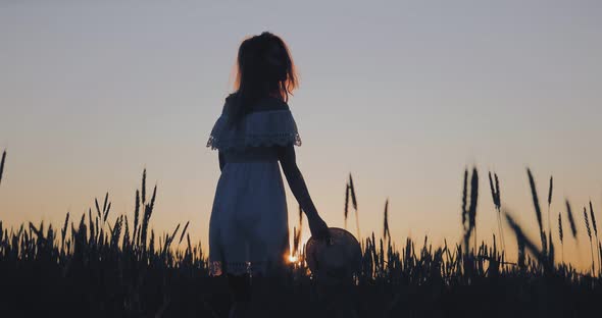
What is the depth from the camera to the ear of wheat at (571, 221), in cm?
200.7
